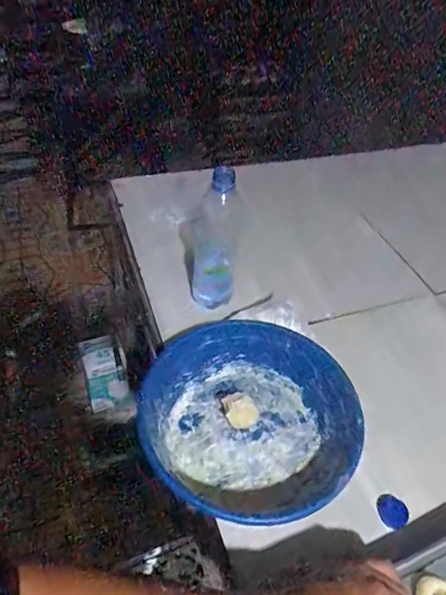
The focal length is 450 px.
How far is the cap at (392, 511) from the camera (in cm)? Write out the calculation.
Edge pixels: (392, 495), (392, 530)
Actual size ≈ 4.1 cm
Size in pixels = 530 - 495 = 35 px
Depth = focal length × actual size / size in pixels = 450 × 4.1 / 35 = 52.7 cm
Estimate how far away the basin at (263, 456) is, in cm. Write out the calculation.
Edge pixels: (136, 423), (364, 423)
Actual size ≈ 28.9 cm
Size in pixels = 364 - 136 = 228 px
Depth = focal length × actual size / size in pixels = 450 × 28.9 / 228 = 57.0 cm
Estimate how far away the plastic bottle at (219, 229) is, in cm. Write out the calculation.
Edge pixels: (224, 166), (204, 307)
Actual size ≈ 21.6 cm
Size in pixels = √((224 - 204)² + (307 - 166)²) = 142 px
Depth = focal length × actual size / size in pixels = 450 × 21.6 / 142 = 68.5 cm
